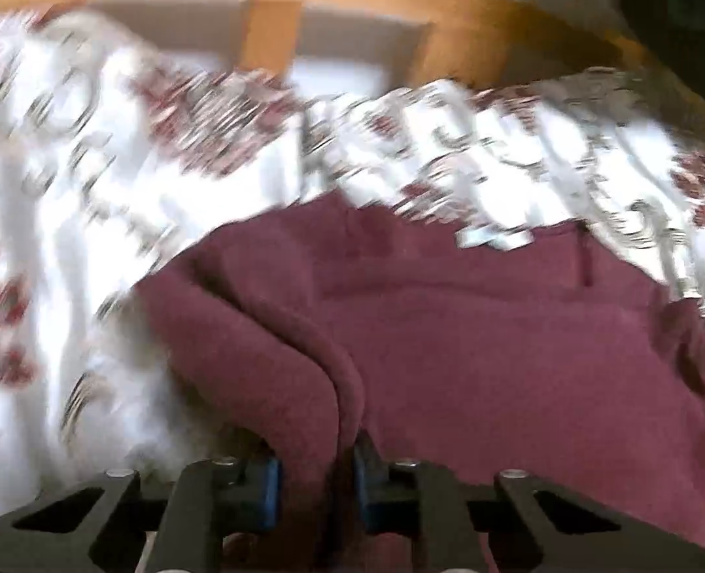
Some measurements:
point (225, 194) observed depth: 12.8 inches
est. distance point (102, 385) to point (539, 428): 9.0 inches
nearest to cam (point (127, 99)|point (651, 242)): point (127, 99)
